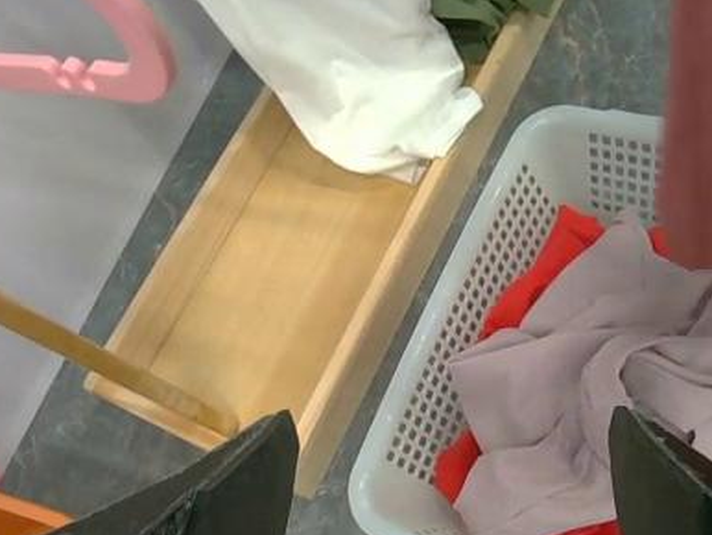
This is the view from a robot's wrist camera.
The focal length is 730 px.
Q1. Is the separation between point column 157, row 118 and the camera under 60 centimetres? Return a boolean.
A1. false

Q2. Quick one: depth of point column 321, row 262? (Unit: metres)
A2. 0.697 metres

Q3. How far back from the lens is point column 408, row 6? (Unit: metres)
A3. 0.645 metres

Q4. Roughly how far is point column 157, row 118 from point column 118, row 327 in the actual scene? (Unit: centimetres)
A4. 26.6 centimetres

